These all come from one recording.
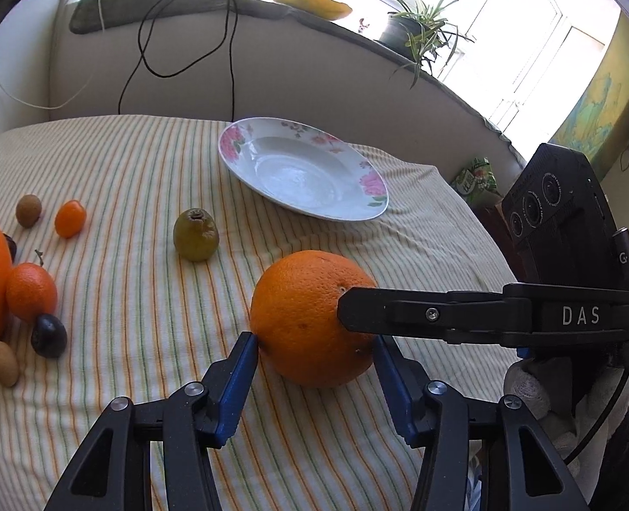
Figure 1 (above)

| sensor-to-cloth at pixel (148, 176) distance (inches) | 7.8 |
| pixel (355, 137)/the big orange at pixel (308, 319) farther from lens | pixel (355, 137) |
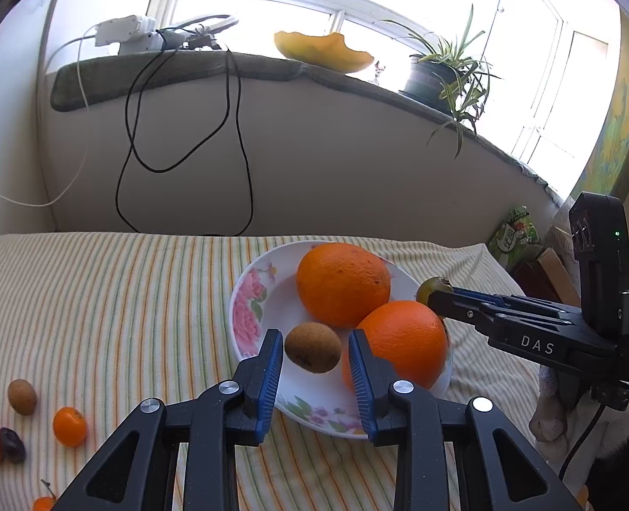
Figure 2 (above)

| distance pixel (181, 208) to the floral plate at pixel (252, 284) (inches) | 12.3 |
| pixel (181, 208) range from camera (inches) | 16.6 |
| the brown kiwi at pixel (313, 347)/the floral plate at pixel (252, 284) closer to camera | brown kiwi |
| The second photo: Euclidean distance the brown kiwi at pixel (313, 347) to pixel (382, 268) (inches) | 4.2 |
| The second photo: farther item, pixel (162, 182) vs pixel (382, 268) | pixel (162, 182) |
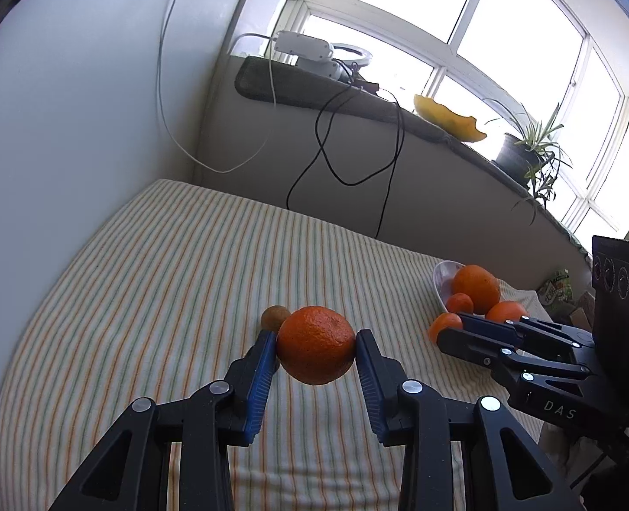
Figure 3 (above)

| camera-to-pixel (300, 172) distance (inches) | 20.0 |
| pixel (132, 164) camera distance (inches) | 10.0 |
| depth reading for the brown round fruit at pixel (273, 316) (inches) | 7.8 |
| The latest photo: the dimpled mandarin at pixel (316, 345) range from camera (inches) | 4.2 |
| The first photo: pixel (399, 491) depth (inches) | 4.0 |
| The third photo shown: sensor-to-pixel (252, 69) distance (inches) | 15.1 |
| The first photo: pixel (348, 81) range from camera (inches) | 18.8 |
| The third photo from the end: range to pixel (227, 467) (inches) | 3.6 |
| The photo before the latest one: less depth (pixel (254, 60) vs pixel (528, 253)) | pixel (254, 60) |
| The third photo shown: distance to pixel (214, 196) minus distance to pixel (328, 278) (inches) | 1.8 |
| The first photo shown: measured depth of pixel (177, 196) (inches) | 7.7 |
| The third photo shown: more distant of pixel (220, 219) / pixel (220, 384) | pixel (220, 219) |
